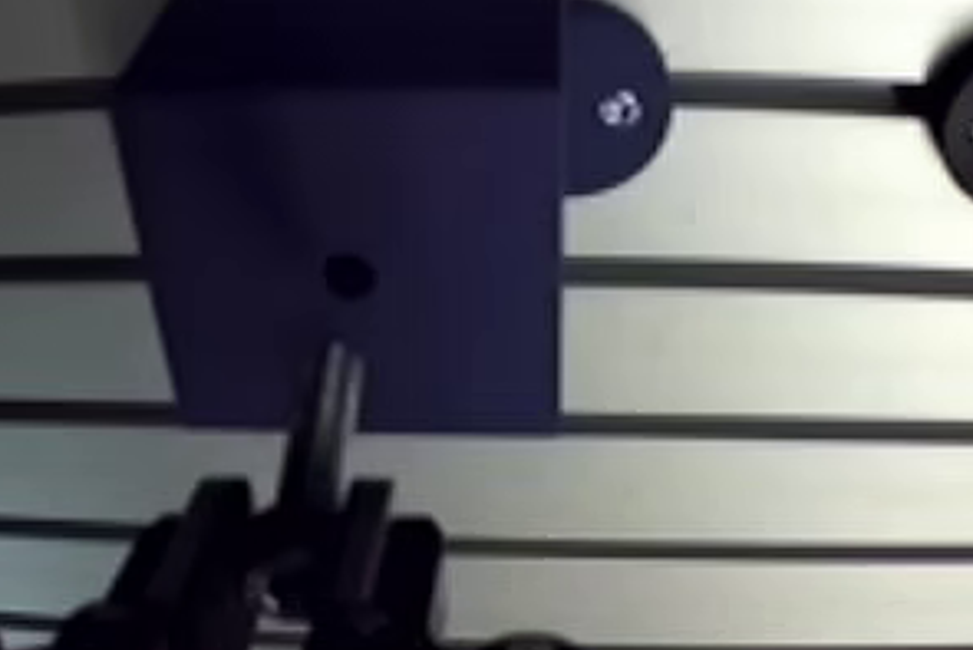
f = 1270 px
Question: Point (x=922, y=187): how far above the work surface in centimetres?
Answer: 0

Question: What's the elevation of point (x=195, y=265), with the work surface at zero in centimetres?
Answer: 7

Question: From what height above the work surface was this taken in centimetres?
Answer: 24

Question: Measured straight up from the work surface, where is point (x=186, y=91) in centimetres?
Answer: 7

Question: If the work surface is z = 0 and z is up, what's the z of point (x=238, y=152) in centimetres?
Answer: 7

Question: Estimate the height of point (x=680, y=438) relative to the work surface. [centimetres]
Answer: 0

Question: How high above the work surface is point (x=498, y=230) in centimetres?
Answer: 7

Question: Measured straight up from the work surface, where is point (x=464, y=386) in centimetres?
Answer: 7

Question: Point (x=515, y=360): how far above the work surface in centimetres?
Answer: 7

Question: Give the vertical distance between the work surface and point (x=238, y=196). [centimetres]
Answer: 7

